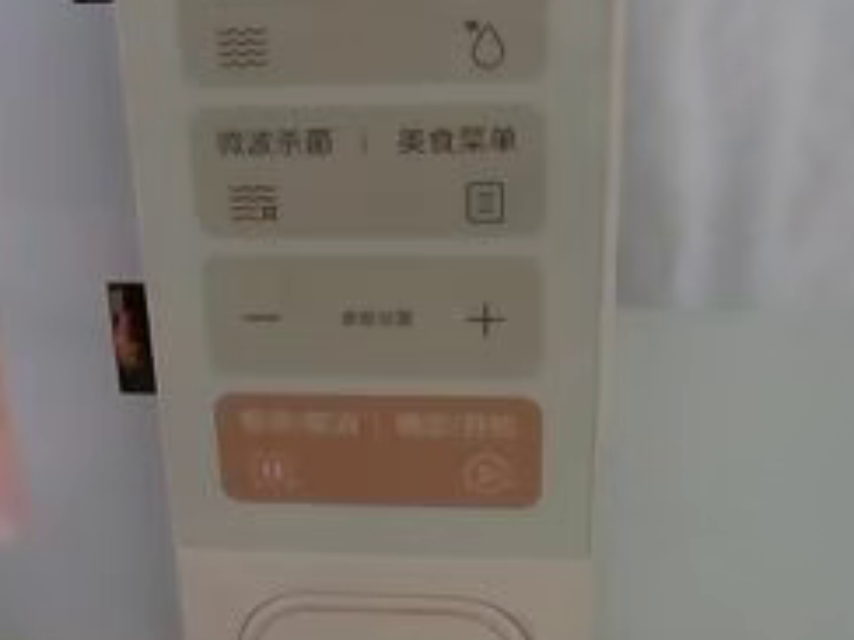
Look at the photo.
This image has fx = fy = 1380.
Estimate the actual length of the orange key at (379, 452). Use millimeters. 58 mm
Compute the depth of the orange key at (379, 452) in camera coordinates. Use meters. 0.248 m
